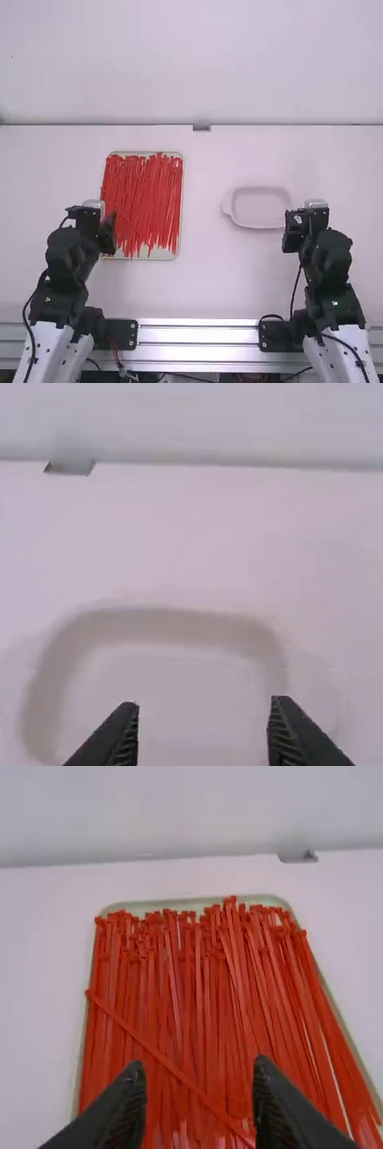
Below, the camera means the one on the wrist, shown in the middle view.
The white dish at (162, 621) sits 0.24 m from the gripper's fingertips.
